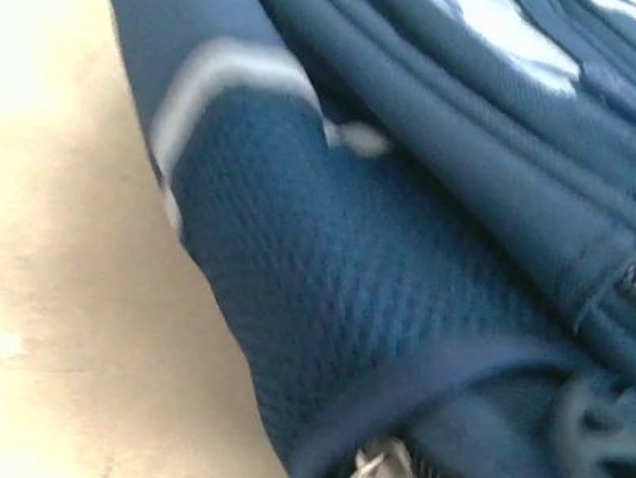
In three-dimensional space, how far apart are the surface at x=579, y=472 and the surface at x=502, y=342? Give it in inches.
Around 0.9 in, point to point.
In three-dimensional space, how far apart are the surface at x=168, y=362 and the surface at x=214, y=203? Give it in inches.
Around 4.1 in, point to point.
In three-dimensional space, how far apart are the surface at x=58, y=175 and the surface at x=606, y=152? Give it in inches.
Around 6.8 in, point to point.
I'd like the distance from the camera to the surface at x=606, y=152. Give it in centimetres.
That's 12.7 cm.
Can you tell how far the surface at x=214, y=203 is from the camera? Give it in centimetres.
12.3 cm or so.
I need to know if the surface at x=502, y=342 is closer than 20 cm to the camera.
yes
